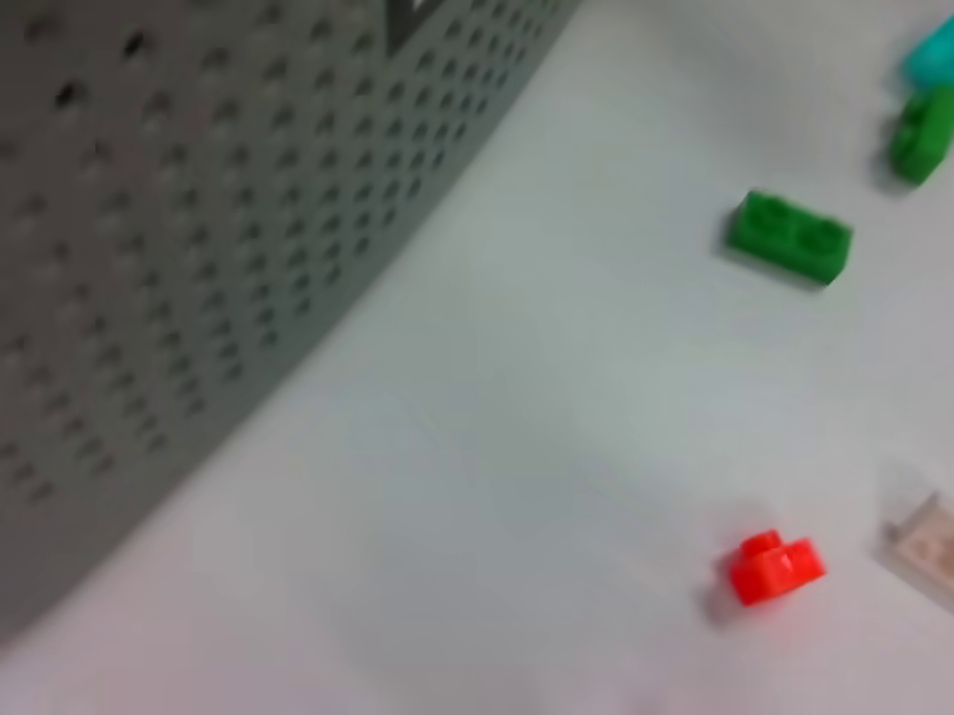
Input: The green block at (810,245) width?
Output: Approximately 17 millimetres.
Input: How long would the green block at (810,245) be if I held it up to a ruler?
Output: Approximately 32 millimetres.
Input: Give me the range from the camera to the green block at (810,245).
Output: Approximately 255 millimetres.
